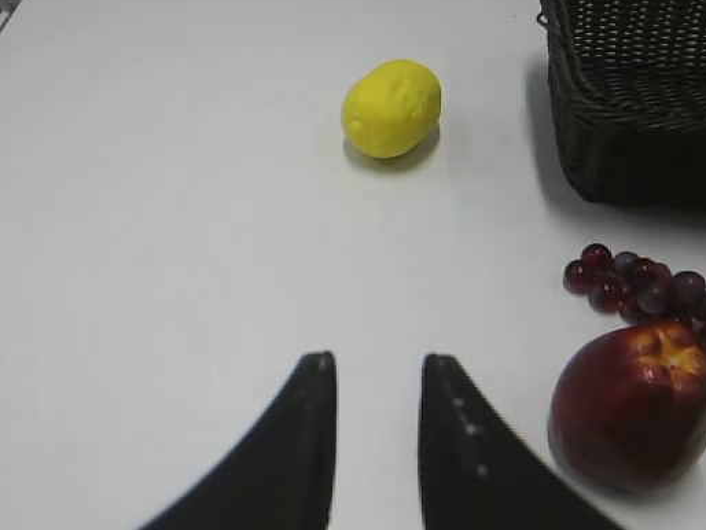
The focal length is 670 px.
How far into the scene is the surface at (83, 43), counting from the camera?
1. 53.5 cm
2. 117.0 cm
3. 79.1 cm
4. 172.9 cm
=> 1
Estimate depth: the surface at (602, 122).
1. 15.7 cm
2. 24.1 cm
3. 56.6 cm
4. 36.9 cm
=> 4
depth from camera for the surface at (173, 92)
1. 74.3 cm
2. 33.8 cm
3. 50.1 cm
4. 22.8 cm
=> 3
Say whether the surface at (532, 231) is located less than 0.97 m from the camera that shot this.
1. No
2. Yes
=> 2
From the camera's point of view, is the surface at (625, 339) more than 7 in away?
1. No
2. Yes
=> 2
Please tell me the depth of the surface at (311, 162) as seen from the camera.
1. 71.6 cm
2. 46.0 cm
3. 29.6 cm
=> 2
